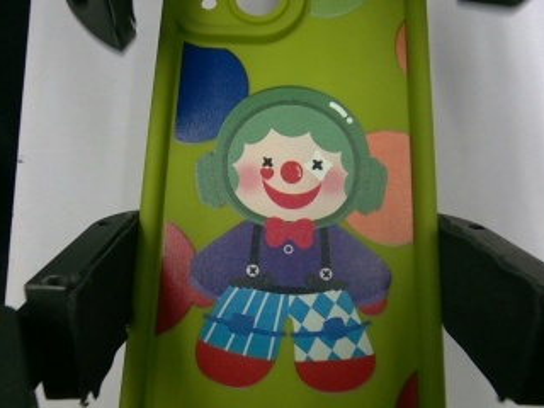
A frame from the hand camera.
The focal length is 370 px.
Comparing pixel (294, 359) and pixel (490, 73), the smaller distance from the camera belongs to pixel (294, 359).
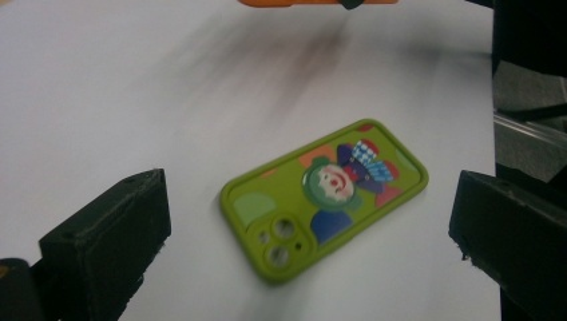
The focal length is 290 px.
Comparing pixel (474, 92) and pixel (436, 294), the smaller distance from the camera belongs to pixel (436, 294).
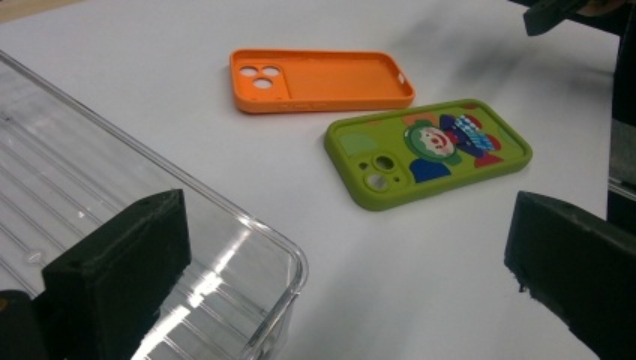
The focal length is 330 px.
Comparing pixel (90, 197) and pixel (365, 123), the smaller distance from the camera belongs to pixel (90, 197).
